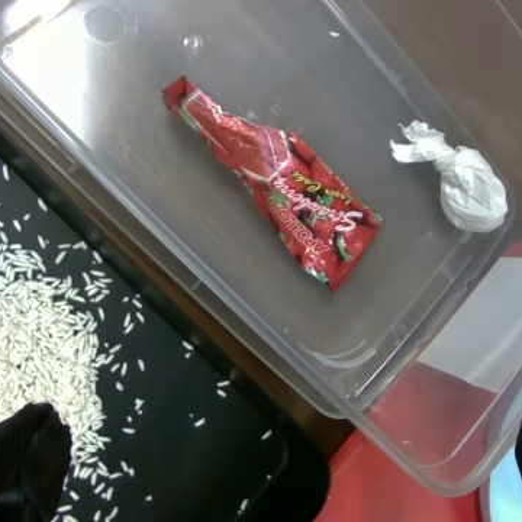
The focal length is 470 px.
<question>Give the lateral move that would center the gripper on the white tissue near 474,205.
A. 4 inches to the right
B. 4 inches to the left</question>
<answer>A</answer>
<question>Which way and how far, on each of its three axes, should the hand travel to reach the black tray near 203,466?
A. 2 inches to the right; 5 inches down; 4 inches forward
B. 2 inches to the left; 5 inches down; 4 inches forward
C. 2 inches to the left; 5 inches up; 4 inches forward
D. 2 inches to the right; 5 inches up; 4 inches forward</question>
<answer>B</answer>
<question>How far apart are the jaw tips and the small red shiny snack wrapper near 326,224?
A. 12 inches
B. 7 inches</question>
<answer>B</answer>
<question>Moving forward 20 inches along where it's aimed, does the hand stay short of the white tissue near 474,205?
A. Yes
B. No</question>
<answer>B</answer>
